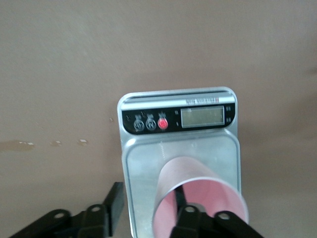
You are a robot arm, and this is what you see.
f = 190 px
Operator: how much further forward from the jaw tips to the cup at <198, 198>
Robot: About 2.2 inches
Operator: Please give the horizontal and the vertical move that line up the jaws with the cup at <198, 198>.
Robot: 2.2 inches right; 1.3 inches down
